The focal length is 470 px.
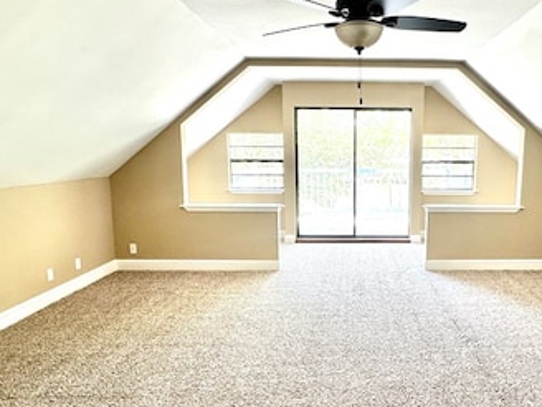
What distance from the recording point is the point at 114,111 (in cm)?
459

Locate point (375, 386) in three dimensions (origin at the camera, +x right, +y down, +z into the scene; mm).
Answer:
(670, 1149, 2867)

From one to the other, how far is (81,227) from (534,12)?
4.83m

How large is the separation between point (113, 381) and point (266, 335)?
1141 millimetres

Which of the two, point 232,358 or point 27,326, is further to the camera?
point 27,326

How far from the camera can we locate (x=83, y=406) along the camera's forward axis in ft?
9.65

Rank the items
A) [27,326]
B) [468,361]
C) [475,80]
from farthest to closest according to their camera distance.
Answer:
[475,80] → [27,326] → [468,361]

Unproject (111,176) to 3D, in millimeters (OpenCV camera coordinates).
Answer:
(-1802, -312, 6112)

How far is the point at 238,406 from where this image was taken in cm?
278

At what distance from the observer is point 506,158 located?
7.48 metres

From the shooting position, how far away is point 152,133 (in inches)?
228

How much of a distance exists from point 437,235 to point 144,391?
3798mm

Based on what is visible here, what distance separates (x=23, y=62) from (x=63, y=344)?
6.74ft

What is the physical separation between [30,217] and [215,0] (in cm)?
260

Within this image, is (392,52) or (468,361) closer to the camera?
(468,361)

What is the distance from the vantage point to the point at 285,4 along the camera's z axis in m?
3.60

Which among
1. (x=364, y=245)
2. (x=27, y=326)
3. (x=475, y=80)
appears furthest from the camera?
(x=364, y=245)

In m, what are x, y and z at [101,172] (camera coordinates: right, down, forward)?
(-1.82, -0.33, 5.83)

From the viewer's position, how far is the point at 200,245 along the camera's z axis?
6.03 m

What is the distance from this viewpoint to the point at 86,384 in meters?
3.22

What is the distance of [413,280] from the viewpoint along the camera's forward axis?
5.16 meters

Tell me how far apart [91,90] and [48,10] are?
43.7 inches

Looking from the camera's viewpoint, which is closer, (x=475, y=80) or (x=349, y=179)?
(x=475, y=80)
